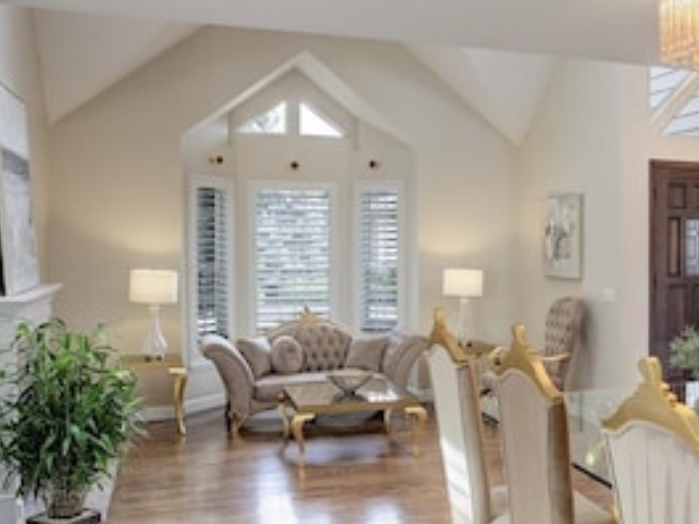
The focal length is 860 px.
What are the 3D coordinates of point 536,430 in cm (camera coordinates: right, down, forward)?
(51, 46, 226)

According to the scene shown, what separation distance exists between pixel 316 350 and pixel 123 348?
1.53m

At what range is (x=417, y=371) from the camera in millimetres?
7680

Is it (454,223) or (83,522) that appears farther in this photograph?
(454,223)

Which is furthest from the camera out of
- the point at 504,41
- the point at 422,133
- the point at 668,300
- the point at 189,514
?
the point at 422,133

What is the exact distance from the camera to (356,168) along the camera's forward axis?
8431 millimetres

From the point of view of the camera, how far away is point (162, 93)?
7552mm

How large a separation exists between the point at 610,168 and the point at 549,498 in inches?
188

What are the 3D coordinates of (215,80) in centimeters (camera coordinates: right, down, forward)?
(-107, -153, 760)

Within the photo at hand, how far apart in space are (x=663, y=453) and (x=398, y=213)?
22.5 ft

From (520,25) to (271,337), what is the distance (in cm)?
428

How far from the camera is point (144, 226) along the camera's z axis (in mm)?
7560

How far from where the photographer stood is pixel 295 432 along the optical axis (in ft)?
20.5

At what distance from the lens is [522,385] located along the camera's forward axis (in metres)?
2.32

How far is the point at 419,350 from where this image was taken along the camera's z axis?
7.10 meters

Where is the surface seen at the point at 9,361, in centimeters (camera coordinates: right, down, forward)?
(-165, 50, 475)

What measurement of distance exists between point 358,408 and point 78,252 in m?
2.75

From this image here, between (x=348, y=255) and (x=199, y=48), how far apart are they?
2.27 m

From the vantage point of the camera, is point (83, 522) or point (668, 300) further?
point (668, 300)

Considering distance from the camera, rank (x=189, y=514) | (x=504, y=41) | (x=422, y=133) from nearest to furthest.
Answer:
(x=504, y=41) < (x=189, y=514) < (x=422, y=133)

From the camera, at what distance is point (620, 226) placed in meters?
6.37

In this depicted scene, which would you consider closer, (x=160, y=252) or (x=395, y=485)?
(x=395, y=485)

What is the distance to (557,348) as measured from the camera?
6.96 meters
